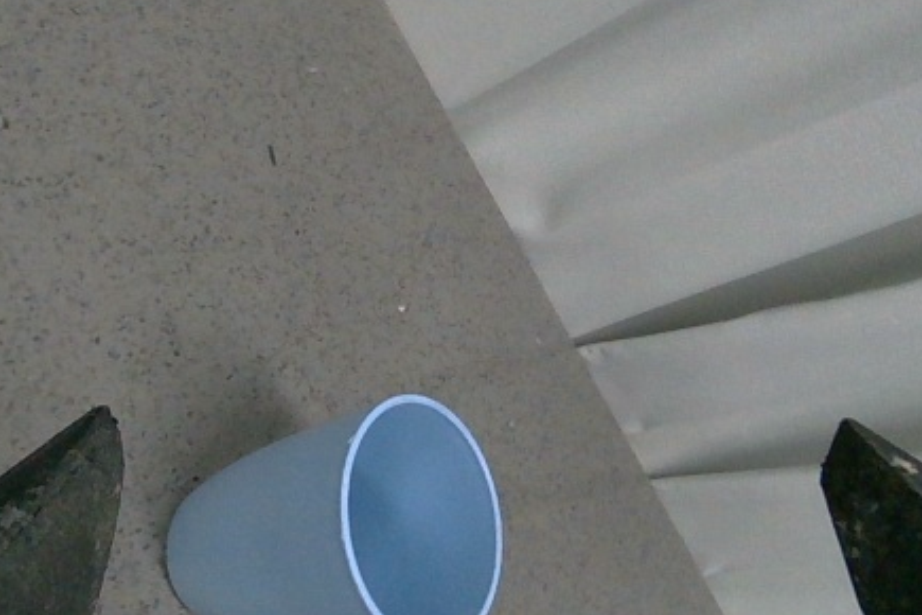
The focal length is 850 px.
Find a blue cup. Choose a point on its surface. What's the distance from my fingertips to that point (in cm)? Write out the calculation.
Where the fingertips would meet: at (465, 469), depth ≈ 10.2 cm
Blue cup: at (338, 565), depth ≈ 23.7 cm
Ahead = object depth − fingertip depth = 23.7 − 10.2 = 13.5 cm
Right of the fingertips ≈ -2.4 cm
Down from the fingertips ≈ 5.6 cm
Total distance = √(ahead² + right² + down²) = √(13.5² + (-2.4)² + 5.6²) = 14.8 cm
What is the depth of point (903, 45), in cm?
44.9
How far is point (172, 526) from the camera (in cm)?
30.6
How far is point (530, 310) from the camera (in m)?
0.58
